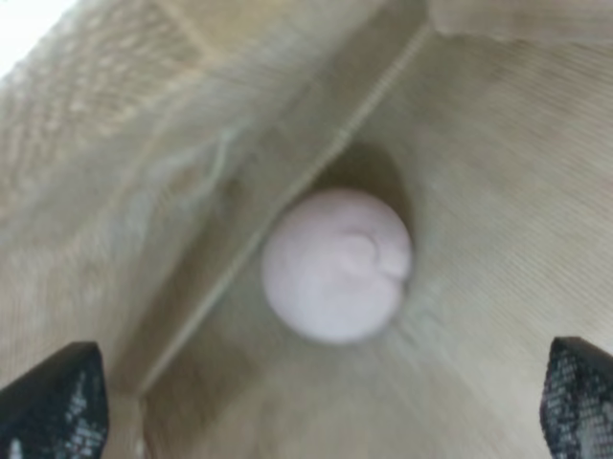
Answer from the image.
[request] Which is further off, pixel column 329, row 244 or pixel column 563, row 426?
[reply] Pixel column 329, row 244
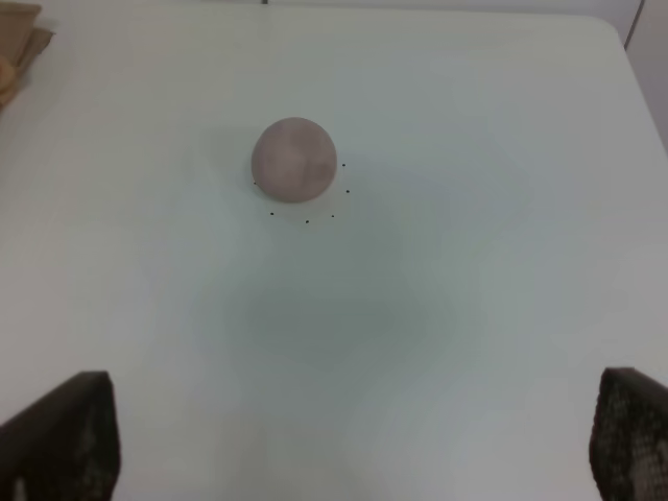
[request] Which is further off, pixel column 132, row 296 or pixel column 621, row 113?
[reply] Pixel column 621, row 113
